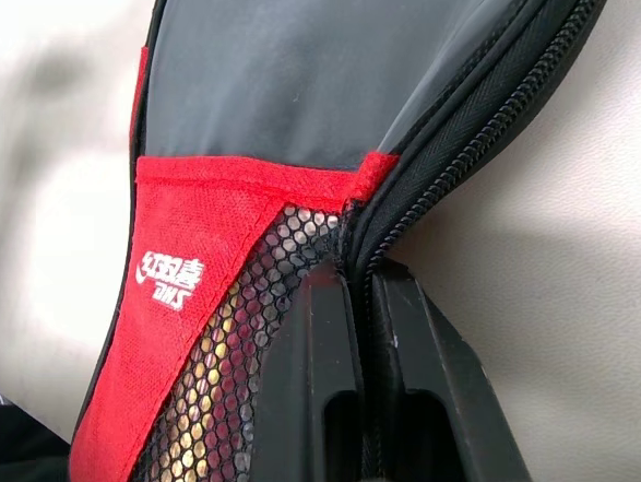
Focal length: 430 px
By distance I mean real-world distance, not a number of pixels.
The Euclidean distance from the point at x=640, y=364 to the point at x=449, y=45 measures 0.071m.
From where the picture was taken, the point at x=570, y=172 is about 0.094m away.
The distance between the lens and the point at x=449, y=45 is 0.078m.
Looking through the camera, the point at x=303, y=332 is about 0.068m away.
